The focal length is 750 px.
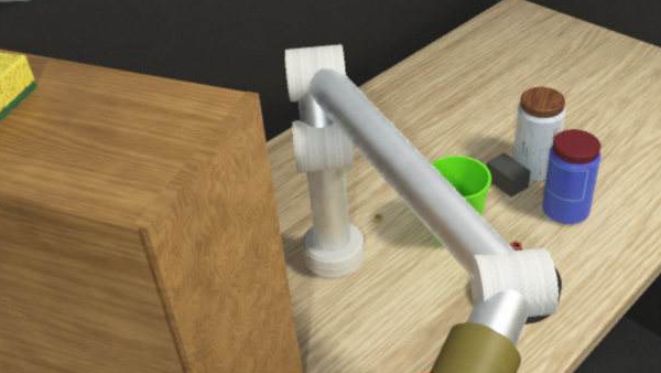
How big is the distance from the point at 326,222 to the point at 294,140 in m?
0.137

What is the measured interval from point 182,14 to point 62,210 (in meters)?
0.622

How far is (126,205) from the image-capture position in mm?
534

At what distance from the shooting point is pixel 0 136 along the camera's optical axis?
60.9cm

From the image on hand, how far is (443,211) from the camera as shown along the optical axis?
75.4 cm

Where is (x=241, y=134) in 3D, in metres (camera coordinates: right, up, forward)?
(-0.072, 0.043, 0.616)

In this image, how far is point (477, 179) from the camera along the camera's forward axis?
3.394 feet

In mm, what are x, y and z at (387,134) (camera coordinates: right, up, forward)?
(62, 57, 820)

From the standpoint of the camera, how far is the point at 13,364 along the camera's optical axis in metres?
0.734

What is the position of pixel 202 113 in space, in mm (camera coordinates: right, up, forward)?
(-104, 60, 614)

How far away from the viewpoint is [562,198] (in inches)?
40.74

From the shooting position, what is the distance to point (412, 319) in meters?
0.962

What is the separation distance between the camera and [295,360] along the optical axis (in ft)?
2.788

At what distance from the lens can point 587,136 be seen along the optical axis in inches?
39.99
